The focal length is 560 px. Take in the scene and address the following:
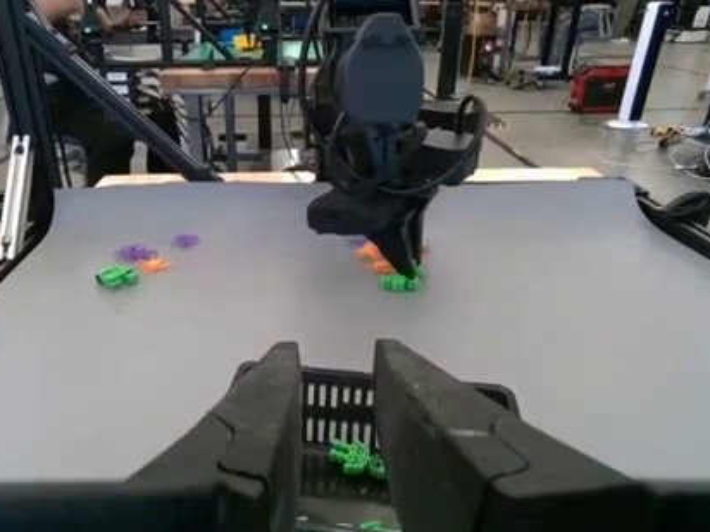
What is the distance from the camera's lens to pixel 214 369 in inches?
16.03

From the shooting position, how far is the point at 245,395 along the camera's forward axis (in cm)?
7.8

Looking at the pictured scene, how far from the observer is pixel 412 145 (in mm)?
465

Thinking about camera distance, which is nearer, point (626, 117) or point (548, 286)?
point (548, 286)

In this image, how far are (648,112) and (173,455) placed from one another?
5.066 m

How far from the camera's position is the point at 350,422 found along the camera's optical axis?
0.330 metres

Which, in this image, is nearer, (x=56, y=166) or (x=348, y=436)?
(x=348, y=436)

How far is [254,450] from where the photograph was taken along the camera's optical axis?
0.063 meters

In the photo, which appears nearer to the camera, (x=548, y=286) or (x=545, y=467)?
(x=545, y=467)

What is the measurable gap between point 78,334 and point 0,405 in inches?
3.71

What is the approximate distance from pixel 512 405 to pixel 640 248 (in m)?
0.395

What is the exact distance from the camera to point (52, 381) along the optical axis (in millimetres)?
380

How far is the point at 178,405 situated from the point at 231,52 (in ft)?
5.986

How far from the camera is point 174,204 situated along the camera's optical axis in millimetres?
680

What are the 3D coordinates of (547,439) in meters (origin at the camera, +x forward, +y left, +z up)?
(0.070, -0.023, -0.021)

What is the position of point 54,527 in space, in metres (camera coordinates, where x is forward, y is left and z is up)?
(0.031, 0.018, -0.016)

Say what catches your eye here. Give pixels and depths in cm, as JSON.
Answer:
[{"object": "table", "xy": [591, 352], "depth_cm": 45.7}, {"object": "black basket", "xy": [336, 402], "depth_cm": 32.8}]

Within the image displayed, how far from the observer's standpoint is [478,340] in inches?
18.24
